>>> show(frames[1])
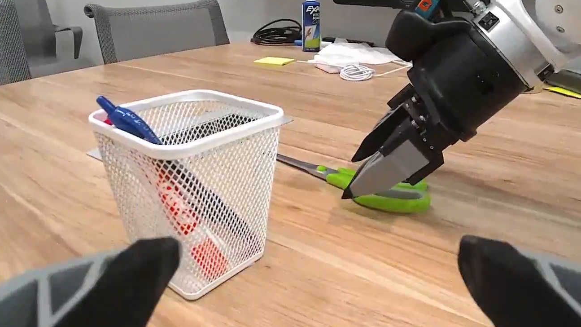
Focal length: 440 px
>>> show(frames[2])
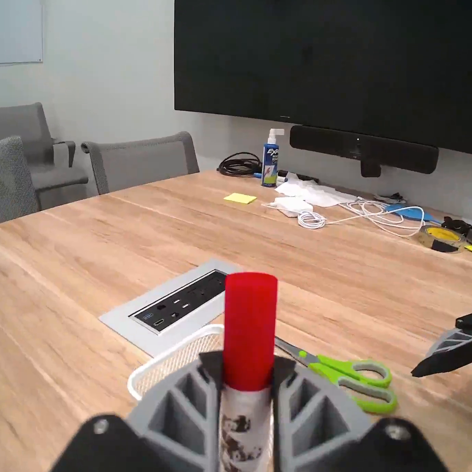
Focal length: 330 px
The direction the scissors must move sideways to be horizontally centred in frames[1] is left.
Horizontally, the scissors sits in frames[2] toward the right.
